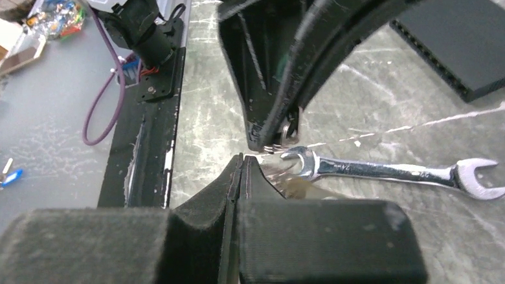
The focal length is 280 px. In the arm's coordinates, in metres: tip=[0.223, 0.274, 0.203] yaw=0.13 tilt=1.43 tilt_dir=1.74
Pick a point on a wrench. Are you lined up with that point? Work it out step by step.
Wrench: at (454, 177)
Where the gripper would land, going straight down: (304, 233)
Offset right in the image ≈ 0.157 m
Offset up in the image ≈ 0.042 m
Image right, in the arm's axes = (cos(yaw), sin(yaw)) = (cos(0.13), sin(0.13)) = (0.992, 0.130)
Image up, in the arm's axes = (-sin(yaw), cos(yaw)) = (-0.130, 0.992)
Move = offset right * image right + offset up * image up = 0.157 * (0.992, 0.130) + 0.042 * (-0.130, 0.992) = (0.150, 0.062) m
New position = tip + move = (0.223, 0.274) + (0.150, 0.062) = (0.373, 0.336) m
Distance to move = sqrt(0.150^2 + 0.062^2) = 0.162 m
Lined up (within 0.02 m)? 0.162 >= 0.02, so no
